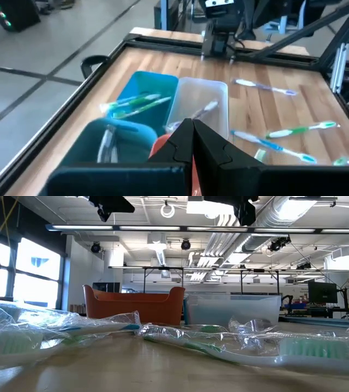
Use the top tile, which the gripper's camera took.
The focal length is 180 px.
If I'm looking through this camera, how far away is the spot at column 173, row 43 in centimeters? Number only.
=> 71.7
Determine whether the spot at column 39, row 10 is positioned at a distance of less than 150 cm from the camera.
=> No
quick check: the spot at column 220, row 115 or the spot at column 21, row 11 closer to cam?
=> spot at column 220, row 115
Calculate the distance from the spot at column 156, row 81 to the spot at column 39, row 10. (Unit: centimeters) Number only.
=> 393.1
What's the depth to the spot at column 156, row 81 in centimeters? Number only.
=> 50.1
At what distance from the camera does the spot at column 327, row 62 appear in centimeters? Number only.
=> 58.5
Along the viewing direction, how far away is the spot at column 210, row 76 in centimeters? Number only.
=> 59.1
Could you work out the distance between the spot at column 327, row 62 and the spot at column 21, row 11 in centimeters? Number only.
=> 372.2
